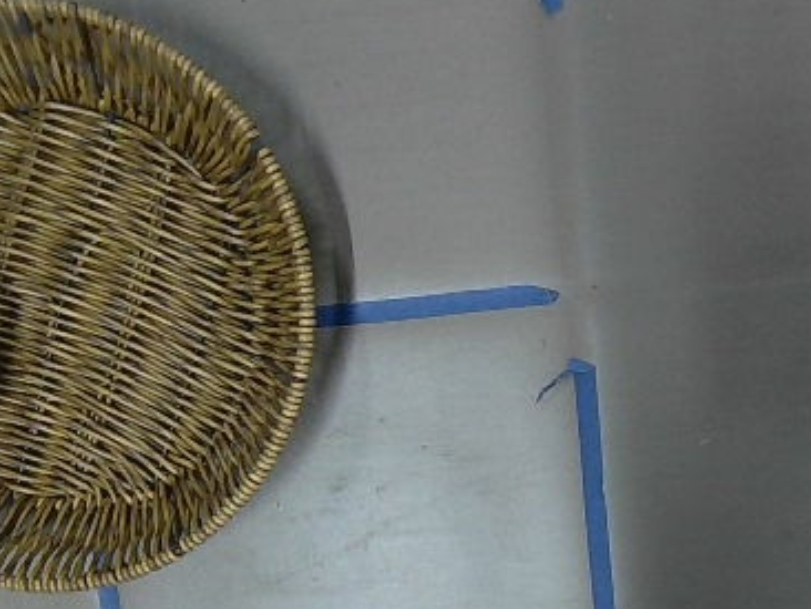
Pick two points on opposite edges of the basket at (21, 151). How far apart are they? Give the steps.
Physical size ~ 24.6 cm
Edge pixels: (65, 3), (65, 590)
Size in pixels = 590 - 3 = 587 px
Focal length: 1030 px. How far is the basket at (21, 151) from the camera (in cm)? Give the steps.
Depth = focal length * physical size / size in pixels = 1030 * 24.6 / 587 = 43.2 cm
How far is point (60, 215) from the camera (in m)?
0.462
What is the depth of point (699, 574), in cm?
47.8
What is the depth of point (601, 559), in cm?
48.0
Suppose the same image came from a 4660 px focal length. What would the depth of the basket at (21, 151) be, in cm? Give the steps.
Depth = focal length * physical size / size in pixels = 4660 * 24.6 / 587 = 195.3 cm
